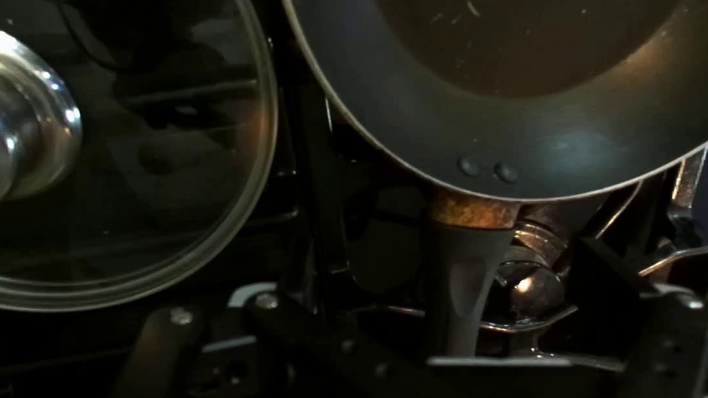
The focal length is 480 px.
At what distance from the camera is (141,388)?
0.085 meters

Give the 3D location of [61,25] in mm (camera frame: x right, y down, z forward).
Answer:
(-106, -63, 174)

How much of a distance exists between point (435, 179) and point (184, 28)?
0.357 ft

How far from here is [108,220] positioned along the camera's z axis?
0.700 feet

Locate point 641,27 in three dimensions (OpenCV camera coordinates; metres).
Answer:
(0.118, -0.071, 0.199)

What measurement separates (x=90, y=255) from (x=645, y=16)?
26.1cm

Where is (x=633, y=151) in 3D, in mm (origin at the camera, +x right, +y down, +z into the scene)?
(113, -19, 194)

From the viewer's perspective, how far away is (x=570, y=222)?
0.293 m

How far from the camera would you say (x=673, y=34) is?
197 millimetres

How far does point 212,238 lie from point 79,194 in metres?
0.060

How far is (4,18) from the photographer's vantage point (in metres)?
0.171

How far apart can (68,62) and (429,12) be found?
13.8 centimetres

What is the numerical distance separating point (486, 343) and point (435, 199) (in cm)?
14.4

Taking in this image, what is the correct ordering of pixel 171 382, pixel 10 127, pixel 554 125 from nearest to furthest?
pixel 171 382 → pixel 10 127 → pixel 554 125

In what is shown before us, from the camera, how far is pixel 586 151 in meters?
0.198

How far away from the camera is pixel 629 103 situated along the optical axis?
7.88 inches

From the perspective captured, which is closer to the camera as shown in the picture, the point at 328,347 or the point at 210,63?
the point at 328,347

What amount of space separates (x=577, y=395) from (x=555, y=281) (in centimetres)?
22.6

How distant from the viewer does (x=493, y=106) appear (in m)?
0.203

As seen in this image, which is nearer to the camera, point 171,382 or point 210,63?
point 171,382

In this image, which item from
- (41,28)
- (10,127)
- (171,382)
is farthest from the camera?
(41,28)

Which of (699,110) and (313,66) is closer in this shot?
(313,66)

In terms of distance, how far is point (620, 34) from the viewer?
0.199 m
